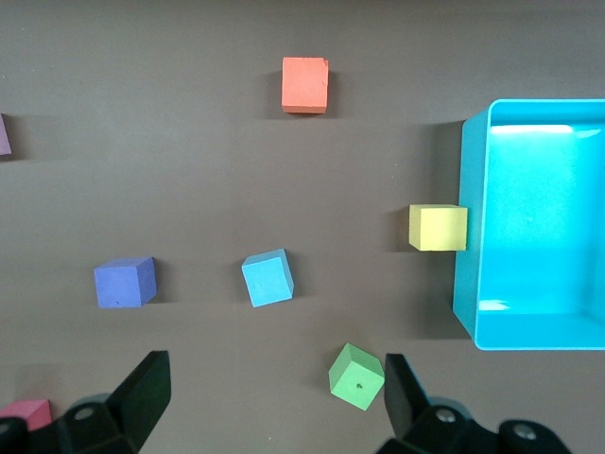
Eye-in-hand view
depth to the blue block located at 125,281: 51.6 cm
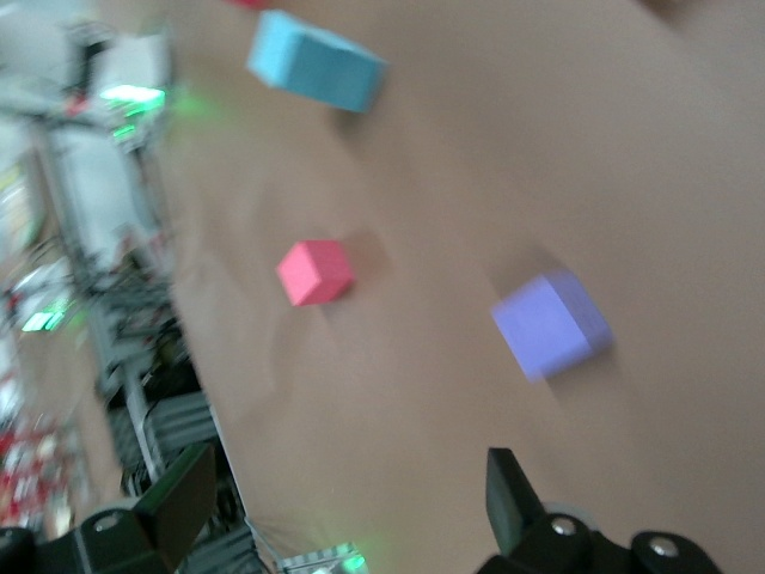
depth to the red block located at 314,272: 54.6 cm
